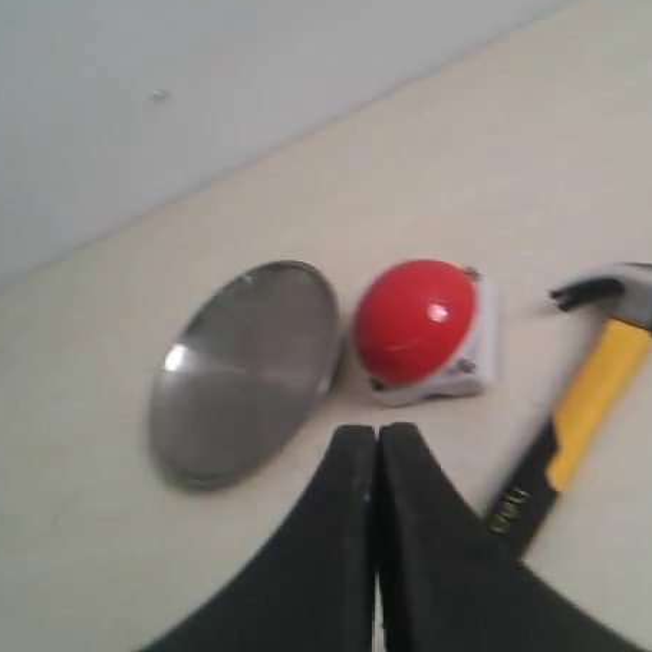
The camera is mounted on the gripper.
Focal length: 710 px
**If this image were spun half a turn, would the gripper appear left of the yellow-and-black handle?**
no

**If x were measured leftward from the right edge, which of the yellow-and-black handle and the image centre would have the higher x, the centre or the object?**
the centre

